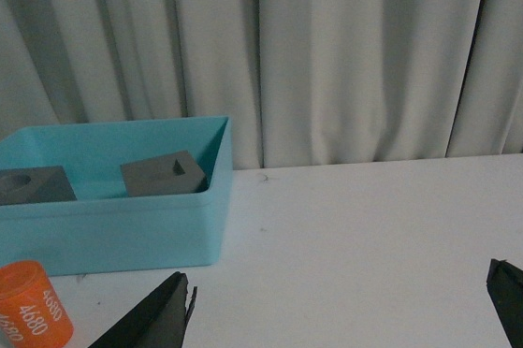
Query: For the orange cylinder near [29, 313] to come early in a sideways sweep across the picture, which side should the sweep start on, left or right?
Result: Left
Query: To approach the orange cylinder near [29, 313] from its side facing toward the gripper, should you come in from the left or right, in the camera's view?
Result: Right
